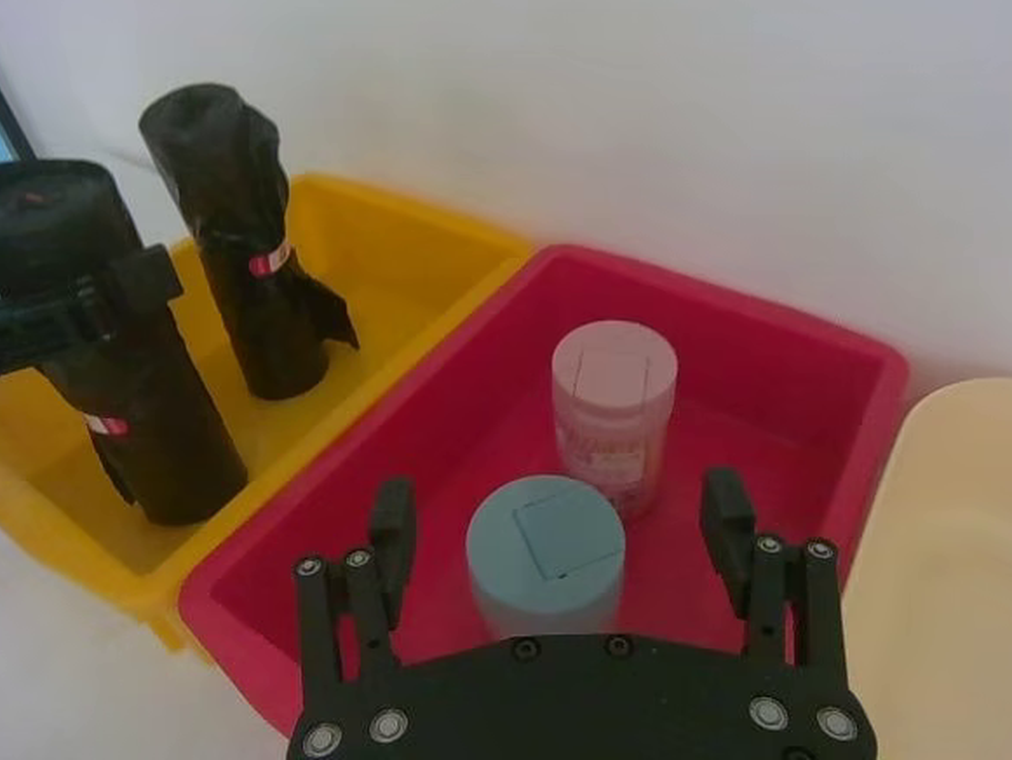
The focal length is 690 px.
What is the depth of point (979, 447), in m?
0.28
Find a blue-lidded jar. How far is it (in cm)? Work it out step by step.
Pixel: (546, 553)
Opposite edges: (467, 557), (624, 551)
Span in the image = √((624 − 467)² + (557 − 551)²) = 157 px
Actual span ≈ 4.7 cm
Depth = focal length × actual span / span in the image = 690 × 4.7 / 157 = 20.7 cm
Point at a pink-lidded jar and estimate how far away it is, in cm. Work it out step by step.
Pixel: (615, 384)
Opposite edges: (554, 417), (669, 417)
Span in the image = 669 − 554 = 115 px
Actual span ≈ 4.5 cm
Depth = focal length × actual span / span in the image = 690 × 4.5 / 115 = 27.0 cm
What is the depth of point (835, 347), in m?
0.29
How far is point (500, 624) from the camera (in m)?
0.21
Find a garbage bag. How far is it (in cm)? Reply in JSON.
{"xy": [136, 396], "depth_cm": 25.9}
